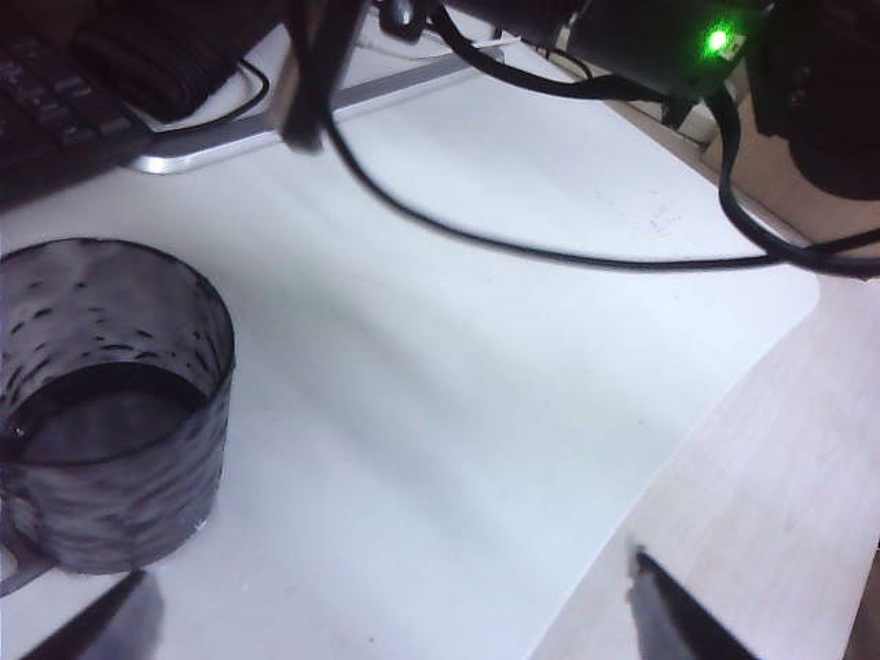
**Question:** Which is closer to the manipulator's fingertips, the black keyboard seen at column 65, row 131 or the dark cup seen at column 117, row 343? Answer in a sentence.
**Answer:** The dark cup sits closer.

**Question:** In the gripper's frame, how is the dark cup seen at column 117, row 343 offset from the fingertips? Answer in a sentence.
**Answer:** Move the gripper 0.121 m to the left, 0.042 m down and 0.144 m forward.

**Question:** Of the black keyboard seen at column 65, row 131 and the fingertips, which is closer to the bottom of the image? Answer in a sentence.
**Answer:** The fingertips are closer to the bottom edge than the black keyboard seen at column 65, row 131.

